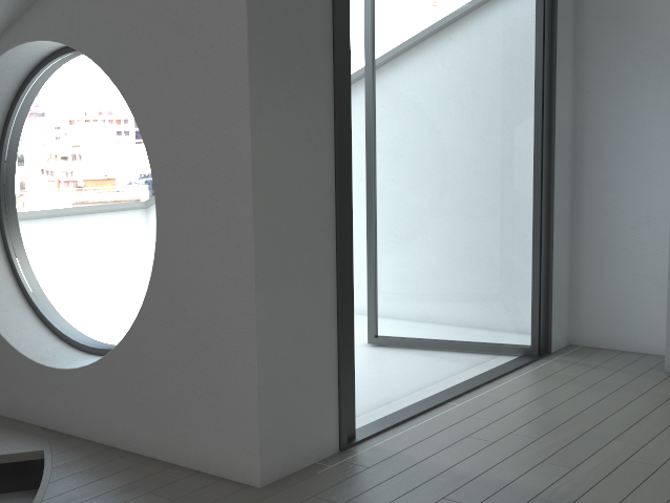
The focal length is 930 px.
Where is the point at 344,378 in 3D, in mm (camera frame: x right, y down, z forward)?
(40, 534, 3911)

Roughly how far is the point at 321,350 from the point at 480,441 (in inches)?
33.1

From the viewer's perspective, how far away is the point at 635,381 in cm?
503

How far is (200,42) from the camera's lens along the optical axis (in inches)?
136

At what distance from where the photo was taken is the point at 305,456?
3.73m

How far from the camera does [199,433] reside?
3.67 meters

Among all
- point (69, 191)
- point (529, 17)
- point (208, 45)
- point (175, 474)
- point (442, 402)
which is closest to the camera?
point (208, 45)

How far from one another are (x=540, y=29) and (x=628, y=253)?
1.42 m

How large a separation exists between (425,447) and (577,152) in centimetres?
256

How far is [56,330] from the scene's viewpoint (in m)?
4.55

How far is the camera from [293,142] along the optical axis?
11.7 ft

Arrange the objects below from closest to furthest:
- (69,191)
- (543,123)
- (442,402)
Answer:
(442,402)
(543,123)
(69,191)

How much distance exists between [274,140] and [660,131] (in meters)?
2.92

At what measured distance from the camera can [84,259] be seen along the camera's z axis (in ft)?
73.3

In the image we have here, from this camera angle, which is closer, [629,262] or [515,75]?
[629,262]

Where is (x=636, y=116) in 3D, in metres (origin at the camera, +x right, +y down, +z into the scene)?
(1.74, -0.78, 5.57)

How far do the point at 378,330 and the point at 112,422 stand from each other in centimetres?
2309

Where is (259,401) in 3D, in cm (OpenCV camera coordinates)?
(-28, 57, 348)

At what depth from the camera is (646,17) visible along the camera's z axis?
18.0 feet

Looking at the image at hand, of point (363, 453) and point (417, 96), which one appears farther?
point (417, 96)

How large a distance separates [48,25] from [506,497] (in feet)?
8.77

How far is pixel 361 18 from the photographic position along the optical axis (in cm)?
1907

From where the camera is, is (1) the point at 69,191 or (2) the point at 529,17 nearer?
(2) the point at 529,17
